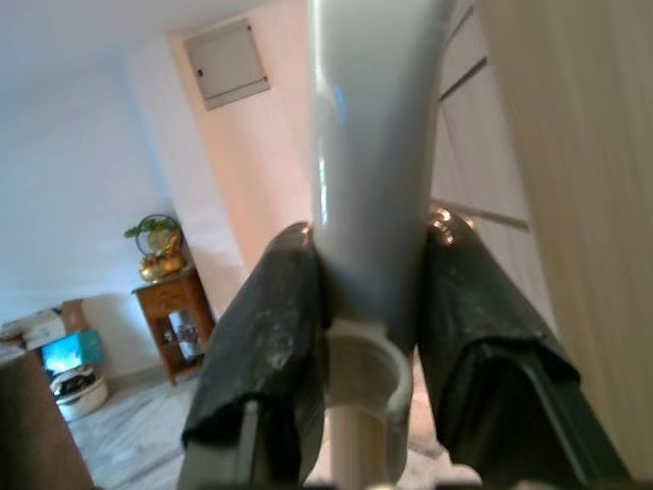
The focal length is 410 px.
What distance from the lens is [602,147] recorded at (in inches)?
30.12

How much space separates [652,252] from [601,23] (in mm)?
434

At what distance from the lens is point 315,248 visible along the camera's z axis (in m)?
0.076

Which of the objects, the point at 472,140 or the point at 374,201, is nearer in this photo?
the point at 374,201

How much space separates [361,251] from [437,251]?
0.012 metres

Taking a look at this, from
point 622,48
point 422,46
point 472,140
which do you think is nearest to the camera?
point 422,46

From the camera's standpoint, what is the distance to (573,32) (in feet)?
2.429

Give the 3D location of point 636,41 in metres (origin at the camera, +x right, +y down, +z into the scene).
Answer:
(0.552, -0.354, 0.738)

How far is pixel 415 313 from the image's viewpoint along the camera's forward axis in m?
0.070

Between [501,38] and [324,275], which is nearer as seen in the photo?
[324,275]

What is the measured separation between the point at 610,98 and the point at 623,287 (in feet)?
1.178

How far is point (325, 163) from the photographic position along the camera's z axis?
0.229ft

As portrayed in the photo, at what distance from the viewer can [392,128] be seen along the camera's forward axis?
64 mm

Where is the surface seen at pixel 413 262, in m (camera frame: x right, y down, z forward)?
(0.014, 0.004, 0.068)

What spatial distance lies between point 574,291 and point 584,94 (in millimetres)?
372

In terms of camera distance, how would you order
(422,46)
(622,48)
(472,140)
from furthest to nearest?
(472,140) > (622,48) > (422,46)

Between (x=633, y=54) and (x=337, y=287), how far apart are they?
0.930m

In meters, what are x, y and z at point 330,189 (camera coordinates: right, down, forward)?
(0.001, -0.009, 0.071)

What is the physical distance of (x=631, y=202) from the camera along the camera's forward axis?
778mm

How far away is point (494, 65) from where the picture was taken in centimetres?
74.9

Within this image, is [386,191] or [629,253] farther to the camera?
[629,253]

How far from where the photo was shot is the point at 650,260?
0.792 m
